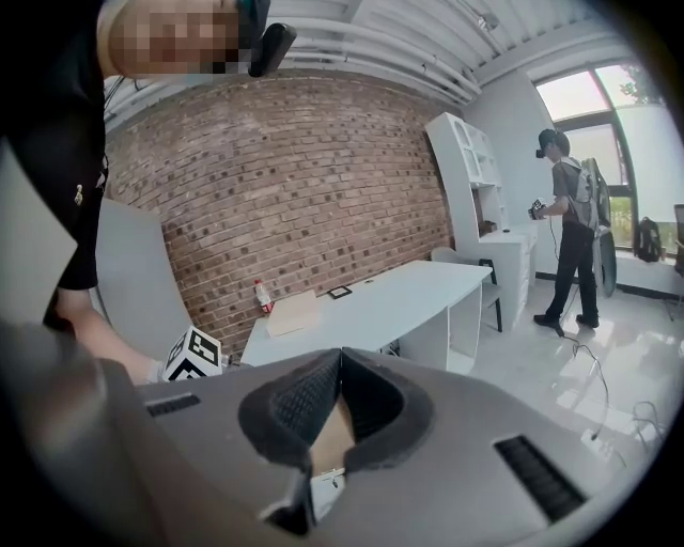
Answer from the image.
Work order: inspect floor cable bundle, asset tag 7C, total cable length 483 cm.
Q: Is the spot at pixel (449, 208) set back farther from the camera than the spot at pixel (330, 204)? Answer yes or no.
A: Yes.
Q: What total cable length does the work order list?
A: 483 cm
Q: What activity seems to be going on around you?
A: People seem to be using hand-held devices, probably to record demonstrations or test tracking equipment.
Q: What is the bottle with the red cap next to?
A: A flat, light tan piece on the desk
Q: What's the distance from my viewpoint to the brick wall at (279, 182), in cm? Roughly is fine.
A: 86 centimeters.
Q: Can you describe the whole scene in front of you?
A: I see a bright room with an exposed brick wall, white furniture and a large window on the right. One person is close by on the left, and another stands near the window wearing a headset and holding a device. Dark gripper jaws are at the bottom of my view, and cables run across the shiny floor.
